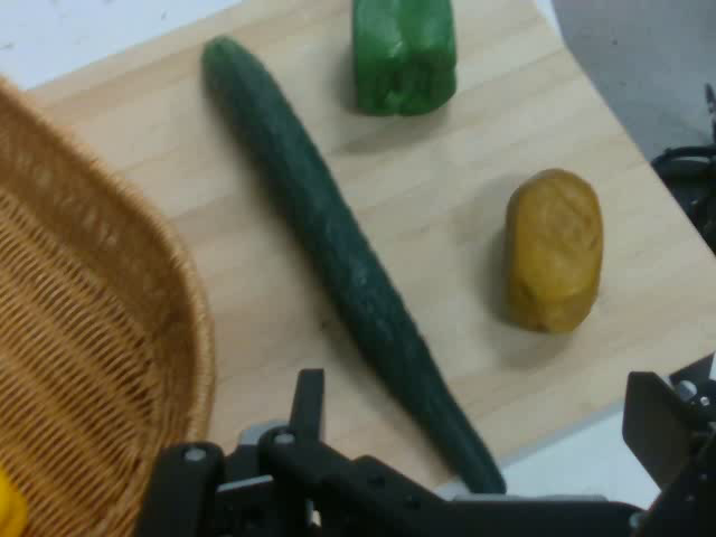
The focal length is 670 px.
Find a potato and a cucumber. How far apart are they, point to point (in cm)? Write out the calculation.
Potato: pixel (555, 229), depth ≈ 34.9 cm
Cucumber: pixel (247, 95), depth ≈ 41.4 cm
Gap in the image plane ≈ 18.9 cm
Depth gap = 41.4 - 34.9 = 6.5 cm
Distance = √(gap in the image plane² + depth gap²) = √(18.9² + 6.5²) = 20.0 cm
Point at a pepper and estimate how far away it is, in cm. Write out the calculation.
Position in the image: (404, 38)
Opposite edges: (354, 57), (455, 57)
Apparent span = 455 - 354 = 101 px
Physical span ≈ 5.9 cm
Distance = focal length × physical span / apparent span = 670 × 5.9 / 101 = 39.1 cm
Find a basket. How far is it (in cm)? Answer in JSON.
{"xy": [107, 330], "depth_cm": 39.9}
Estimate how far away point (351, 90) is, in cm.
44.9
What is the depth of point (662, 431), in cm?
15.1
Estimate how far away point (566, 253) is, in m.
0.34
